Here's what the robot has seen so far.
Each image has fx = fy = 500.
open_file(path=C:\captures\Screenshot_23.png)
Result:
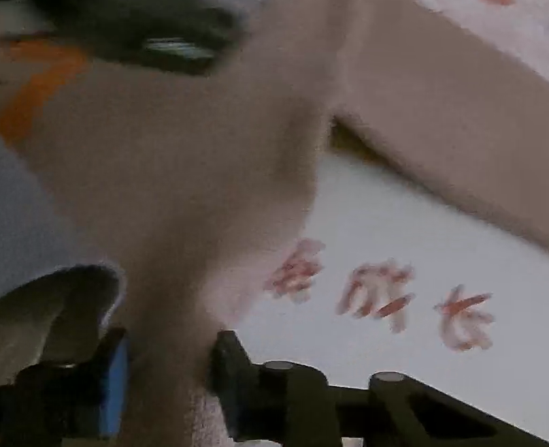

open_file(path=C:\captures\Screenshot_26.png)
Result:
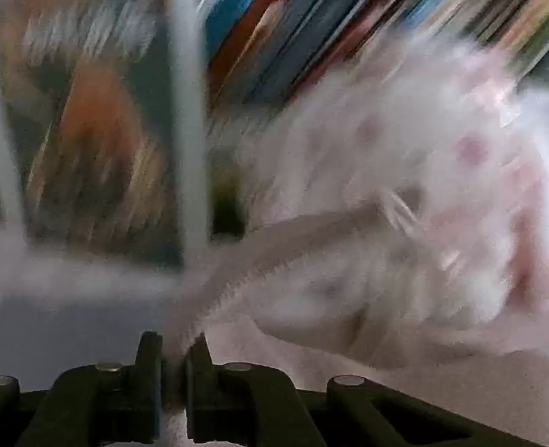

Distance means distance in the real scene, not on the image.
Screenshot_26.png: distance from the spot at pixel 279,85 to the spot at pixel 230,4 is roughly 8.3 cm
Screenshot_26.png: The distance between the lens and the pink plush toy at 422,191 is 29.1 cm.
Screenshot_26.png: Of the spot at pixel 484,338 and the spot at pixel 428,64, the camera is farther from the spot at pixel 484,338.
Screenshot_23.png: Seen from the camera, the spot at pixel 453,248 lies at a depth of 20.6 cm.
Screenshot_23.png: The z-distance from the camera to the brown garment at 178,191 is 17.3 cm.
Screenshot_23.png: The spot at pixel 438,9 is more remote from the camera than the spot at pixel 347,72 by 7.1 cm.
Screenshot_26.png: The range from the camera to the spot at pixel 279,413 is 7.8 cm.
